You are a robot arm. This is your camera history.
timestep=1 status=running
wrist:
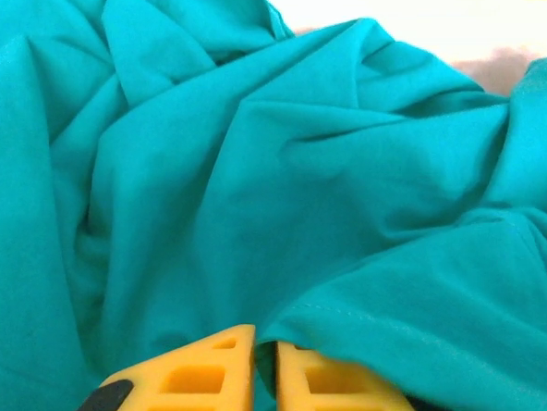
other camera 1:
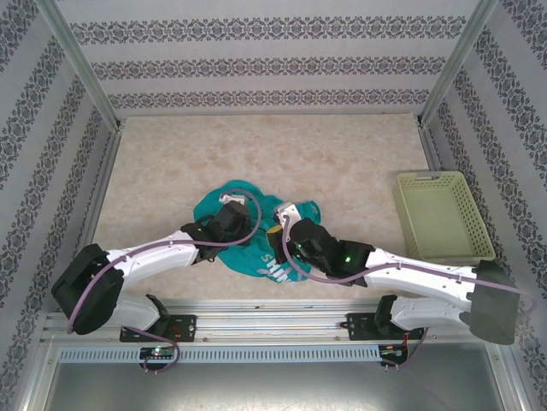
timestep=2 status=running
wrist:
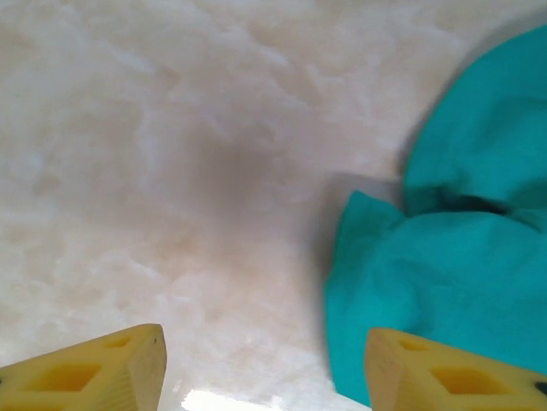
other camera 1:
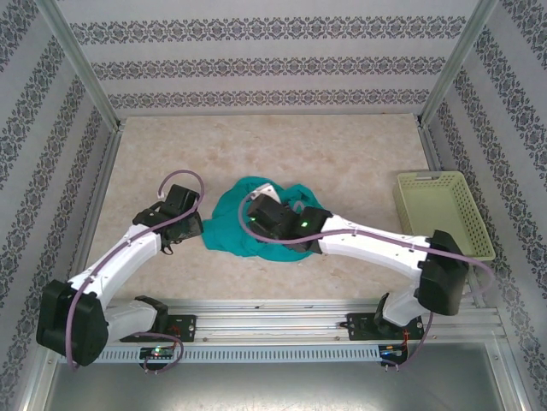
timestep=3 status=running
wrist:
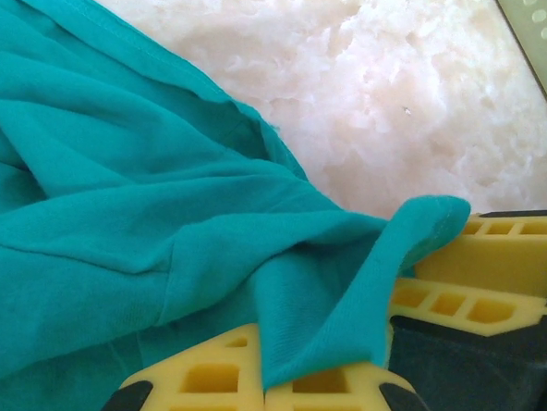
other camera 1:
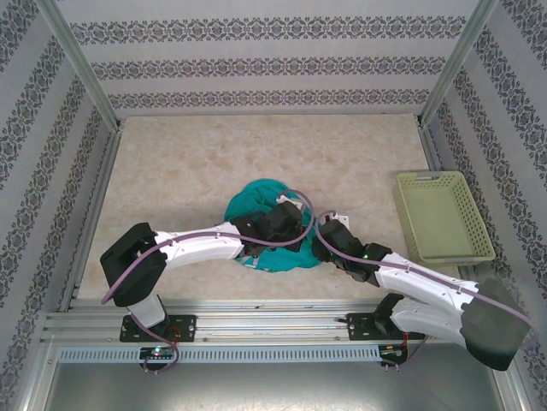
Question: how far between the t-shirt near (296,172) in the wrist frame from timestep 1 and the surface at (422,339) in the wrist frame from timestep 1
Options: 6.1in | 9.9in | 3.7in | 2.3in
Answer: 3.7in

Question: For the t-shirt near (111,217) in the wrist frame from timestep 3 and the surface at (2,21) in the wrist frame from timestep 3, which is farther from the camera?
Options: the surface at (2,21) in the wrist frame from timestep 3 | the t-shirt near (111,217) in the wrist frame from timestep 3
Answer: the surface at (2,21) in the wrist frame from timestep 3

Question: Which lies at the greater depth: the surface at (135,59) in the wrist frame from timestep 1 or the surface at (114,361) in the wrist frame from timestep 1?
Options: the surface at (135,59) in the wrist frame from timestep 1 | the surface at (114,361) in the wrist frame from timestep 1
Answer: the surface at (135,59) in the wrist frame from timestep 1

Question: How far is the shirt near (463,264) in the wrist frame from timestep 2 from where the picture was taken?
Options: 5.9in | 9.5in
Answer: 5.9in

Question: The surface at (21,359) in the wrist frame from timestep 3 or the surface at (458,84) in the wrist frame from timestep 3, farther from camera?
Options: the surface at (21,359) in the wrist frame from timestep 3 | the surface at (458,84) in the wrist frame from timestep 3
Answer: the surface at (458,84) in the wrist frame from timestep 3

